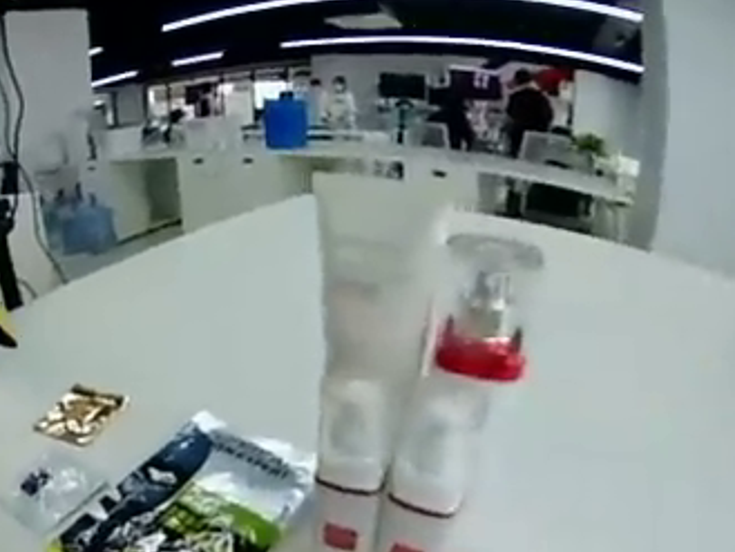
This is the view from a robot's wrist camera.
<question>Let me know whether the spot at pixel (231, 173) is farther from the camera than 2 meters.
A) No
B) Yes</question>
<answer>B)</answer>
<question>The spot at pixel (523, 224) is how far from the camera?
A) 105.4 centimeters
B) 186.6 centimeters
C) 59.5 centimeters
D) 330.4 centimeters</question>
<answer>A)</answer>
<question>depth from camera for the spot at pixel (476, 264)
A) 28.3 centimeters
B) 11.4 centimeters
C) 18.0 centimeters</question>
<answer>C)</answer>
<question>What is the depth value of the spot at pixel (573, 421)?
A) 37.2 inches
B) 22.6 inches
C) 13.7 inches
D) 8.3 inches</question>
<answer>C)</answer>
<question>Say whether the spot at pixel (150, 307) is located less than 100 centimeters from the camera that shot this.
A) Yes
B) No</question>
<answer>A)</answer>
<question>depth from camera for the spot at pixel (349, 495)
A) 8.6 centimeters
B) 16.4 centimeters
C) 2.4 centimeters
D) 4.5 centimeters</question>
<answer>B)</answer>
